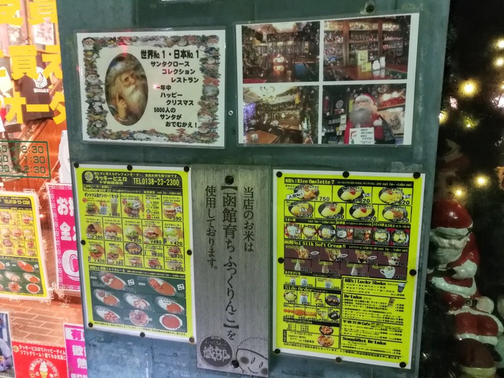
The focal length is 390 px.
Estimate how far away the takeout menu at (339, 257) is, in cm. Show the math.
Opposite edges: (347, 171), (347, 361)
Actual size ≈ 34.9 cm
Size in the image = 361 - 171 = 190 px
Distance = focal length × actual size / size in the image = 390 × 34.9 / 190 = 71.6 cm
